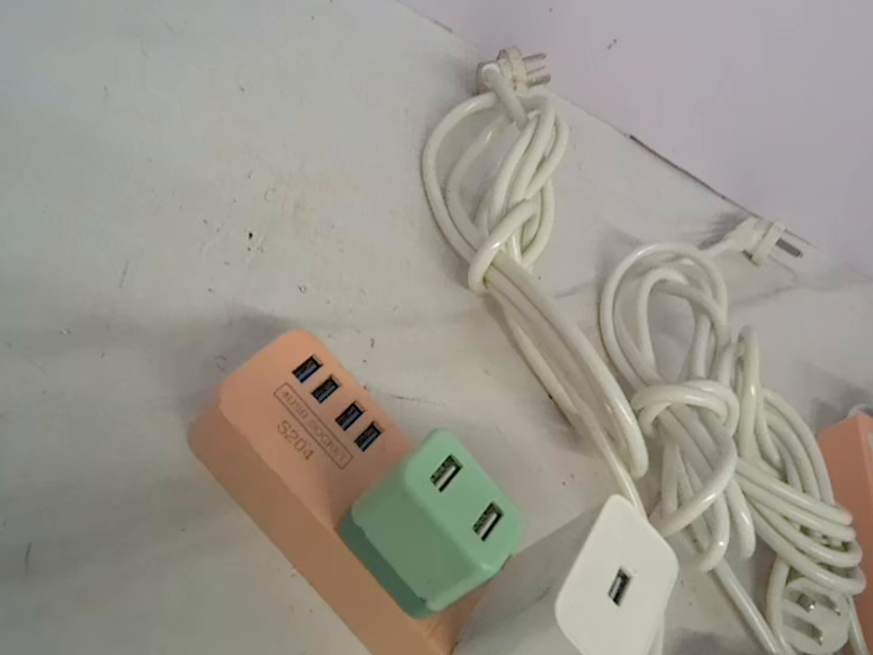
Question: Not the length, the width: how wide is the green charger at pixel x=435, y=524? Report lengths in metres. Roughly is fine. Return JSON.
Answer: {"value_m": 0.05}

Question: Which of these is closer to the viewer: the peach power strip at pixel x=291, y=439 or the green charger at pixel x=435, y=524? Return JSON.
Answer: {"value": "green charger"}

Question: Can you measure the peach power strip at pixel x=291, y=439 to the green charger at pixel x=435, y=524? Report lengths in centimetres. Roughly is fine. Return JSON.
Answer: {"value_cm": 7}

